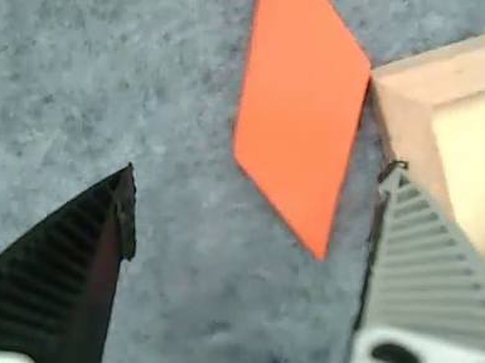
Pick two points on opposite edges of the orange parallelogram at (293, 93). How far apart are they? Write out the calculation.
Physical span ≈ 2.5 cm
Endpoints: (243, 85), (360, 105)
Span in pixels = √((360 - 243)² + (105 - 85)²) = 119 px
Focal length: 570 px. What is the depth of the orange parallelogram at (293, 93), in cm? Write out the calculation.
Depth = focal length × physical span / span in pixels = 570 × 2.5 / 119 = 12.0 cm
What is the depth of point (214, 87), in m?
0.130
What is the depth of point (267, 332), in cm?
14.9
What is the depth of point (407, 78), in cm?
11.8
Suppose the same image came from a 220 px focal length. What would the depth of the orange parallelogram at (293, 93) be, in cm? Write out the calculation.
Depth = focal length × physical span / span in pixels = 220 × 2.5 / 119 = 4.6 cm
